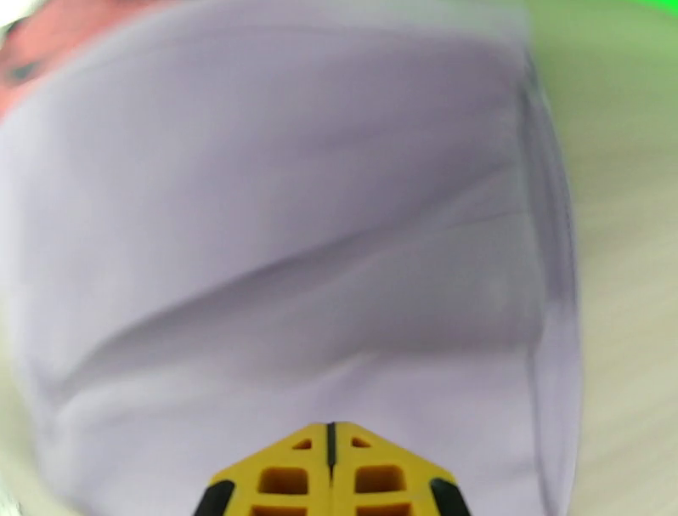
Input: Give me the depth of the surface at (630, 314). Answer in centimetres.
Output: Approximately 11.6 cm.
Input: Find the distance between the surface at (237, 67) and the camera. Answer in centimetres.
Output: Approximately 14.4 cm.
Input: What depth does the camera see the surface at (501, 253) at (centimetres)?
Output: Approximately 12.8 cm.
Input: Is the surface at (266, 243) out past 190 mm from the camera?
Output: No.
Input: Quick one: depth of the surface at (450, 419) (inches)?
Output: Approximately 5.3 in.
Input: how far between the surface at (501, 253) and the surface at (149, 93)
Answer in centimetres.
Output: Approximately 18.7 cm.
